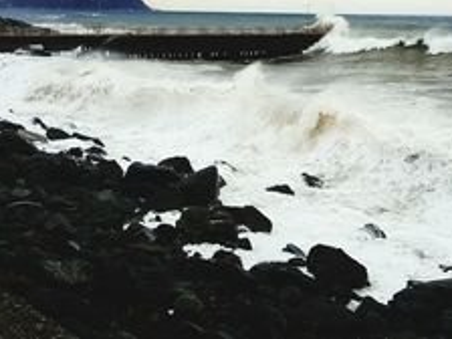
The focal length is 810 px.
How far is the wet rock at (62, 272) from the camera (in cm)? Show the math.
Edge pixels: (42, 269), (87, 270)
Actual span ≈ 32.6 cm
Span in the image = sqrt((87 - 42)^2 + (270 - 269)^2) = 45 px
Depth = focal length * actual span / span in the image = 810 * 32.6 / 45 = 586.8 cm
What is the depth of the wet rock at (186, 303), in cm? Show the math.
Edge pixels: (172, 302), (205, 308)
Actual span ≈ 23.5 cm
Span in the image = sqrt((205 - 172)^2 + (308 - 302)^2) = 34 px
Depth = focal length * actual span / span in the image = 810 * 23.5 / 34 = 559.9 cm
